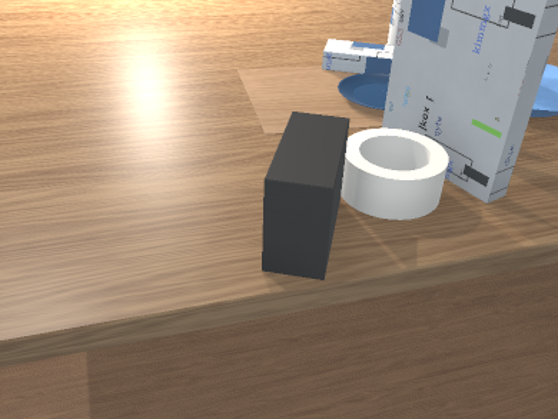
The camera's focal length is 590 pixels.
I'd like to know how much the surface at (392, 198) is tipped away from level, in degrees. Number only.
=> 90
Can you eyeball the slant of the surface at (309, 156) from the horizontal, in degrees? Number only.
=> 0
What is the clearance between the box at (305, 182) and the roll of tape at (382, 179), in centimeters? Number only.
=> 0.5
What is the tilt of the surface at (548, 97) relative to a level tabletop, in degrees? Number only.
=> 1
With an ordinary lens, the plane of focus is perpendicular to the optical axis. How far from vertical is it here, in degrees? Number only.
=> 35
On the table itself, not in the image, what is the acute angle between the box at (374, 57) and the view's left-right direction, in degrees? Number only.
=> 12
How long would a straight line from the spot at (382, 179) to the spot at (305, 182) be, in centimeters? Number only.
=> 13.6
